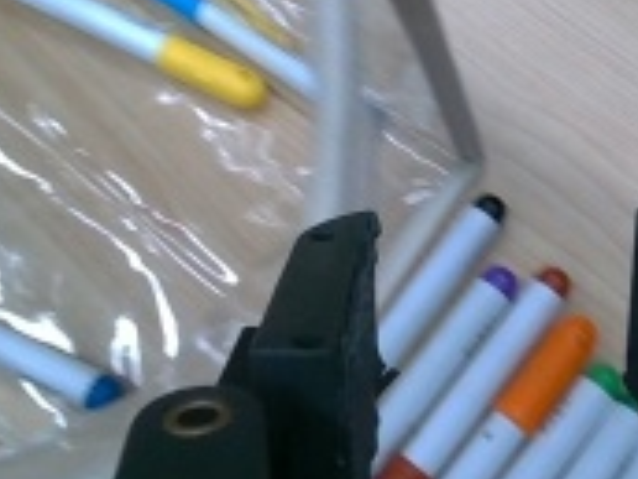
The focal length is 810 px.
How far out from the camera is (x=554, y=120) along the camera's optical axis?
12.65 inches

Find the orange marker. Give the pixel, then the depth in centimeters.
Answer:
(495, 425), 28.0 centimeters

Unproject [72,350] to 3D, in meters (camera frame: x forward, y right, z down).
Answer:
(0.330, -0.093, 0.043)

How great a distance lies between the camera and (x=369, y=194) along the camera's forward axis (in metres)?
0.33

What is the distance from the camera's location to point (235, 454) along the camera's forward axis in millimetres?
67

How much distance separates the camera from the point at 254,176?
33.5 cm

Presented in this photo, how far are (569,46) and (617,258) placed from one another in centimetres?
9.4

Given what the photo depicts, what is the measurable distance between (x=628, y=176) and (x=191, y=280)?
179 mm

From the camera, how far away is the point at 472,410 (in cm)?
28.4

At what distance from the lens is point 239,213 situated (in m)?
0.33

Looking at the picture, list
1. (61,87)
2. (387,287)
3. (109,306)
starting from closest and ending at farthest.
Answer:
(387,287)
(109,306)
(61,87)

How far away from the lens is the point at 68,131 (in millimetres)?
356

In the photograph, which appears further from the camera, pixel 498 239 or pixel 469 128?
pixel 498 239

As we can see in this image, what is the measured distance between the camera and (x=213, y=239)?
0.33 metres

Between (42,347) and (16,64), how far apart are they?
0.417 feet

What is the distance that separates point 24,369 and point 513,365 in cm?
18.2

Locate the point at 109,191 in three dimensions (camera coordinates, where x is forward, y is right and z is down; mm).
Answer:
(345, -84, -20)

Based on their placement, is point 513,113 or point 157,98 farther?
point 157,98
